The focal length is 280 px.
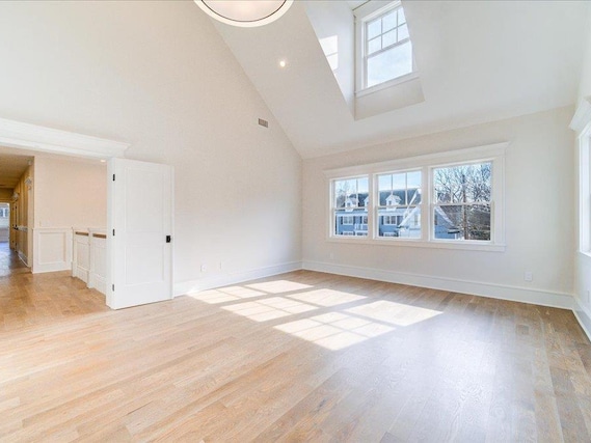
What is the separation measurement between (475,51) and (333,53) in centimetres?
208

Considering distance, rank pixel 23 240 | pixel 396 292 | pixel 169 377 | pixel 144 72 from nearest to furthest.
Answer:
pixel 169 377 → pixel 144 72 → pixel 396 292 → pixel 23 240

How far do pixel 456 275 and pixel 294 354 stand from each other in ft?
11.5

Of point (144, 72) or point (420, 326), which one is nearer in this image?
point (420, 326)

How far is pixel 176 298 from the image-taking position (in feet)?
13.8

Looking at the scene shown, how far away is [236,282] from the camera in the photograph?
17.1ft

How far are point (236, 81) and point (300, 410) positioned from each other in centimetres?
524

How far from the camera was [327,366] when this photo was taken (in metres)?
2.30

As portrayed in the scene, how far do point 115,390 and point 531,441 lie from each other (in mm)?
2533

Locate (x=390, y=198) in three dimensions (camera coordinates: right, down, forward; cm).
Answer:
(184, -45, 559)

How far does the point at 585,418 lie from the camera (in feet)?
5.81

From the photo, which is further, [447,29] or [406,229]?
[406,229]

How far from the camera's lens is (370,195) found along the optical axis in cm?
579

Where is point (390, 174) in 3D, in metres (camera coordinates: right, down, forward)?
(1.83, -0.91, 5.57)

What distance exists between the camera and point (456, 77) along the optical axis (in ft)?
13.6

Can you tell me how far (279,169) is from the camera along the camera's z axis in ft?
20.5

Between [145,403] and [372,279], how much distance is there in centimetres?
461

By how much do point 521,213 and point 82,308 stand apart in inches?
247

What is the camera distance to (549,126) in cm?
405

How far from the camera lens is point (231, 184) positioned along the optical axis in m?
5.20

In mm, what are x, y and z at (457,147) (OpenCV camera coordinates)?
(2645, -1208, 4738)

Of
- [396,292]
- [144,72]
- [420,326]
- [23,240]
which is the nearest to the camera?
[420,326]

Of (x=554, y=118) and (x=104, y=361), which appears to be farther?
(x=554, y=118)
